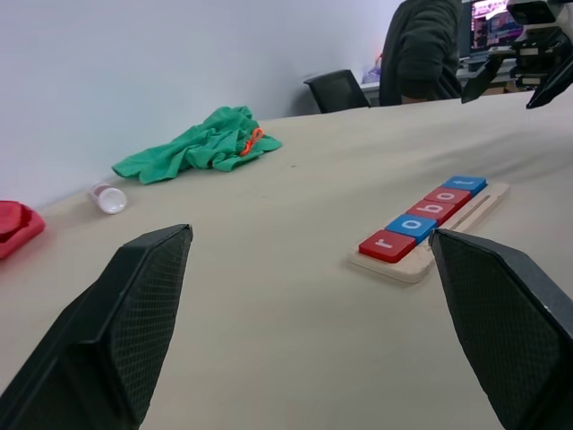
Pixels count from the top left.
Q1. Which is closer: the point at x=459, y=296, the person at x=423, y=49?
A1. point at x=459, y=296

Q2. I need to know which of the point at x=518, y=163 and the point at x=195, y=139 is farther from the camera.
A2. point at x=195, y=139

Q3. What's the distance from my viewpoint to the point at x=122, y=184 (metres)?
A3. 0.673

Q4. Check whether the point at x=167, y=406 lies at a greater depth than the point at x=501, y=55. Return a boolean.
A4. False

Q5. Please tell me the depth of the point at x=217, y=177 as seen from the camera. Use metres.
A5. 0.557

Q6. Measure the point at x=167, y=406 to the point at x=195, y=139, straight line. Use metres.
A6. 0.564

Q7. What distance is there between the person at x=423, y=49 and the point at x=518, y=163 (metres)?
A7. 0.709

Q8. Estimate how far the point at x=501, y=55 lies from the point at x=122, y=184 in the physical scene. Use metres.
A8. 0.631

